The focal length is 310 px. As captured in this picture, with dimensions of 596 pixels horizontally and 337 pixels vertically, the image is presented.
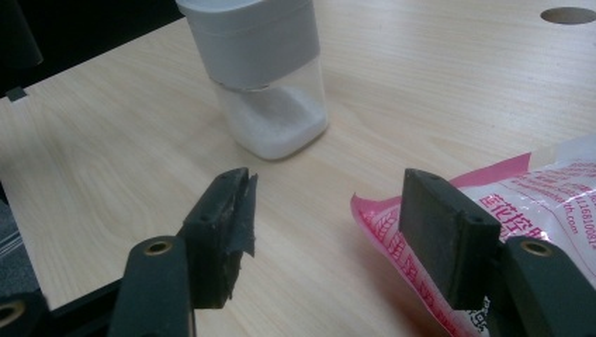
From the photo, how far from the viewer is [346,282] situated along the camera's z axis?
0.544ft

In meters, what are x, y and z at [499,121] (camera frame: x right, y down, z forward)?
(0.156, -0.036, 0.234)

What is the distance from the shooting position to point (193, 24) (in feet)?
0.632

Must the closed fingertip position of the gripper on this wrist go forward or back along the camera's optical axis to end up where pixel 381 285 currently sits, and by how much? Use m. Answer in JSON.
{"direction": "forward", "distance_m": 0.049}

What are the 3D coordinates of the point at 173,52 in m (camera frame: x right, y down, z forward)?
(-0.185, -0.174, 0.455)

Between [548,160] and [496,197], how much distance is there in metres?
0.036

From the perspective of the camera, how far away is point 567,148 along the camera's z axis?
14.1cm

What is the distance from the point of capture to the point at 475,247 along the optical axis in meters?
0.069

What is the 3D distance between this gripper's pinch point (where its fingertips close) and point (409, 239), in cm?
3.5

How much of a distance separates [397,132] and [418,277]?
0.136 metres

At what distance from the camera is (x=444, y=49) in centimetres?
32.5

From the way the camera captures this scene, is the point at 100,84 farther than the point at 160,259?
Yes

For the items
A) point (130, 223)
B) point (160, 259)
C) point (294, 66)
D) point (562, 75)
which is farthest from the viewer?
point (562, 75)

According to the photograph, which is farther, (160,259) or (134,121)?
(134,121)

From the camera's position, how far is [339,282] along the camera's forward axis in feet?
0.546

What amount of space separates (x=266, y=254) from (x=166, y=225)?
81mm

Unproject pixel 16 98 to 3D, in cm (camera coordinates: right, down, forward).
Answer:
(-39.7, -9.8, 42.8)

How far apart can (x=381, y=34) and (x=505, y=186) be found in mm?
302

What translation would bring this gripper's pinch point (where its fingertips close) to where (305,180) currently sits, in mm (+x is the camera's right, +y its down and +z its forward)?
(-3, 2, 112)

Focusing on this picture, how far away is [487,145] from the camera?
219 mm

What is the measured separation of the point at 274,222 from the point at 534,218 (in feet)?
0.452

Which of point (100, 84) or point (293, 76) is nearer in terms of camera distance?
point (293, 76)

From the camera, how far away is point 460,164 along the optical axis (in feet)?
0.690

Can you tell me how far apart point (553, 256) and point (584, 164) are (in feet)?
0.336

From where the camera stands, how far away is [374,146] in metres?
0.238

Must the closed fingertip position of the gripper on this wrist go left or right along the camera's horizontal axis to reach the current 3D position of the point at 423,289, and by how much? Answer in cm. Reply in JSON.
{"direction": "right", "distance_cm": 4.6}

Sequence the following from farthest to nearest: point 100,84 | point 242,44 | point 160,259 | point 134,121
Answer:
point 100,84
point 134,121
point 242,44
point 160,259
